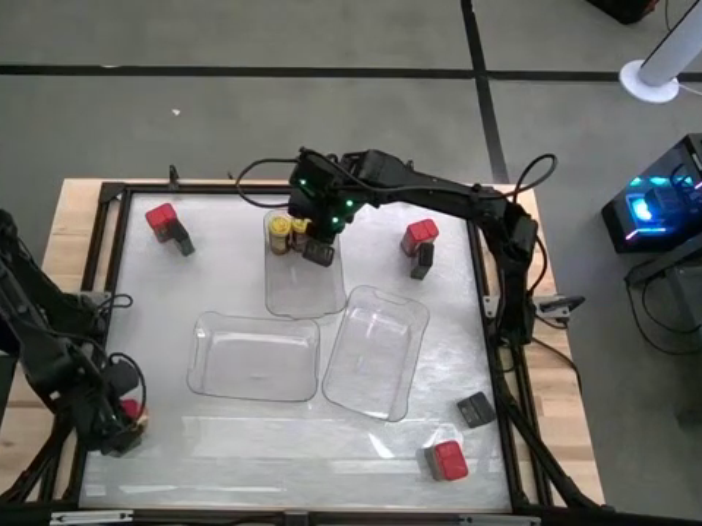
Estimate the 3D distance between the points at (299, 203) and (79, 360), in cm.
43.2
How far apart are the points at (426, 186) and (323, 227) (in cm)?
21.5
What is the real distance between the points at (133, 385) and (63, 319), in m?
0.195
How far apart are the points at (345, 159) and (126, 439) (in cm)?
58.2
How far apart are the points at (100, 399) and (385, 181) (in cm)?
53.9
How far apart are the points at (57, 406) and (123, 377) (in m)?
0.141
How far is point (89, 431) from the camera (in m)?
0.661
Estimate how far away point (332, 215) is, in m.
0.814
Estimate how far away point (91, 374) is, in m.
0.685
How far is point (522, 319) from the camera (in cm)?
88.6
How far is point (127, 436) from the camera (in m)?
0.771
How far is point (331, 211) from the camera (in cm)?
80.9
